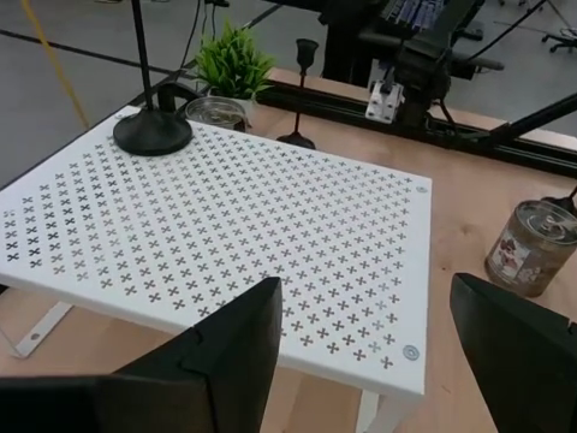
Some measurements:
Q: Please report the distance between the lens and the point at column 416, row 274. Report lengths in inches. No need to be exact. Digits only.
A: 11
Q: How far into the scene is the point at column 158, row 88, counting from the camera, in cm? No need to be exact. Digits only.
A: 70
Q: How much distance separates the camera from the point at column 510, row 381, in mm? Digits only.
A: 74
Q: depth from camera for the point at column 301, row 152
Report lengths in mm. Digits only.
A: 379
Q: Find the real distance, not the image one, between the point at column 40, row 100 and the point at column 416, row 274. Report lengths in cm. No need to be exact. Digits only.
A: 266
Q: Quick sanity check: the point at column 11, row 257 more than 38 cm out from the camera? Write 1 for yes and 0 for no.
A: 0
